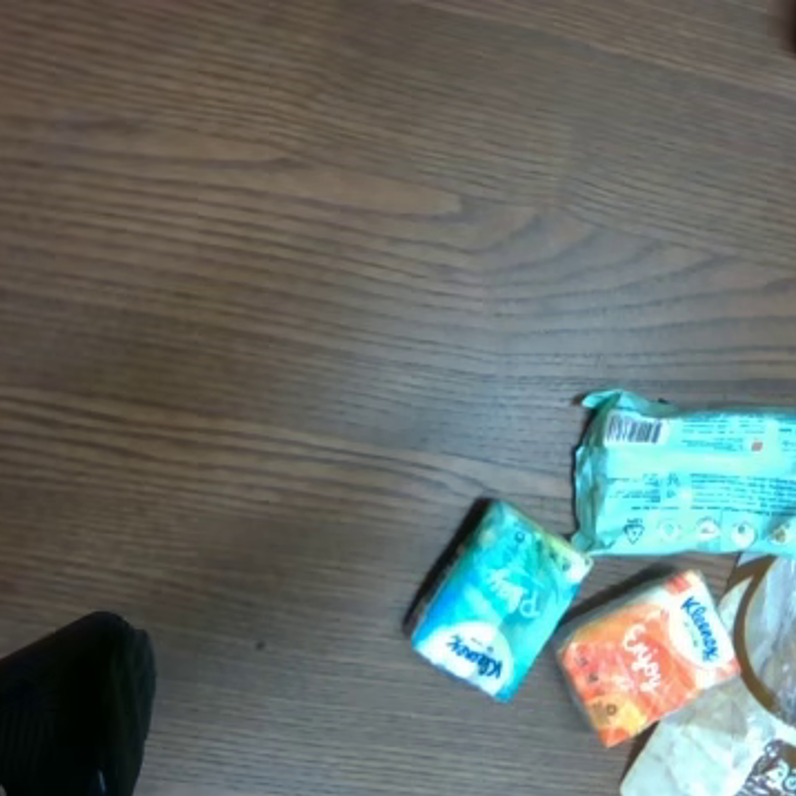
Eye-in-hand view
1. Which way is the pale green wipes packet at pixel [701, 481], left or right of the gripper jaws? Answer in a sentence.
For the pale green wipes packet at pixel [701, 481], it's right.
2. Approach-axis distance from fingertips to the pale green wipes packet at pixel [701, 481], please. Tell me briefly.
I'd say 211 mm.
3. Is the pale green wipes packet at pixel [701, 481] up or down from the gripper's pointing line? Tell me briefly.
It's down in the gripper's frame.
